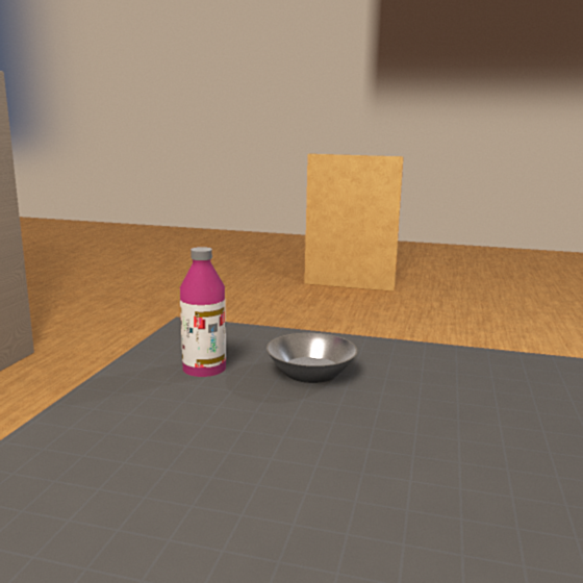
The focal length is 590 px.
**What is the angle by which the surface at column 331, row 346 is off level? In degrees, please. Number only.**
54

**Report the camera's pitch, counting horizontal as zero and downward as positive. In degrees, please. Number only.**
16

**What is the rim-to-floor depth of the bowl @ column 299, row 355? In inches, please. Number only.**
1.3

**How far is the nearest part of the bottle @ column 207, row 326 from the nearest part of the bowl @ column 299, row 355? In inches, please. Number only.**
2.5

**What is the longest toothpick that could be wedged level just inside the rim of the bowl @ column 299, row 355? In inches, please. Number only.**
5.2

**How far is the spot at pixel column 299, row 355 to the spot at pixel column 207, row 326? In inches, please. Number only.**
6.5

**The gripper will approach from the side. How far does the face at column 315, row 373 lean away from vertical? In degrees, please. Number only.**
36

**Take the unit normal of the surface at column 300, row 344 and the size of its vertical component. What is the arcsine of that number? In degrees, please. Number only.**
36

